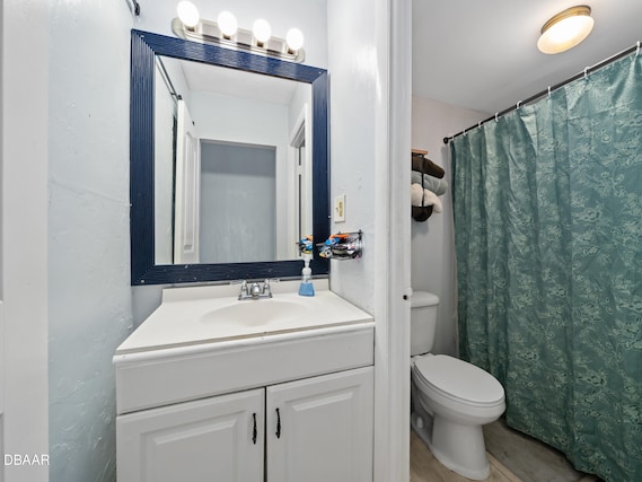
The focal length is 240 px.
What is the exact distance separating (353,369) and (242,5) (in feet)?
5.73

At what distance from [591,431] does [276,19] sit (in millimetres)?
2503

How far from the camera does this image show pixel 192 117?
1138 millimetres

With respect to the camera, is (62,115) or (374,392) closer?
(62,115)

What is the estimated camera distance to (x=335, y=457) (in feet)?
2.63

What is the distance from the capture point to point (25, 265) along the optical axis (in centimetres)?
37

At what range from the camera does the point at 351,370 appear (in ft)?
2.72

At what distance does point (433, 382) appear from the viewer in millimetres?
1190

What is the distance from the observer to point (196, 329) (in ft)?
2.48

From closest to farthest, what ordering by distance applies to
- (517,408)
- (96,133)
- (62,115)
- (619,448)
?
(62,115), (96,133), (619,448), (517,408)

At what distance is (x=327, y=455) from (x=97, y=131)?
1287 millimetres

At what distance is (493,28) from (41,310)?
1.96 metres

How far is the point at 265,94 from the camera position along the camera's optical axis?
122 centimetres

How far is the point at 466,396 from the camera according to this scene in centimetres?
109

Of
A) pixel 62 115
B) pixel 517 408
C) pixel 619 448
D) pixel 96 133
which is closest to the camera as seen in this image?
pixel 62 115

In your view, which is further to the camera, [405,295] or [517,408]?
[517,408]

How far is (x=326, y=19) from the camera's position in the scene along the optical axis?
1.31m

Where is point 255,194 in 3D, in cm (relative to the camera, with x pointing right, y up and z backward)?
(-33, 23, -121)

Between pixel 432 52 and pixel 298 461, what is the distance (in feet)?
6.56

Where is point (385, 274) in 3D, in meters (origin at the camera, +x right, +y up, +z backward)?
(0.22, -0.11, -0.80)

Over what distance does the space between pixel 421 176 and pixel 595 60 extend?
3.68 feet

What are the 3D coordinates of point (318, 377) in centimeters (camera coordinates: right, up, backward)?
(-1, -45, -78)

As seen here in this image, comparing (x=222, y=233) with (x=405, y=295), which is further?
(x=222, y=233)
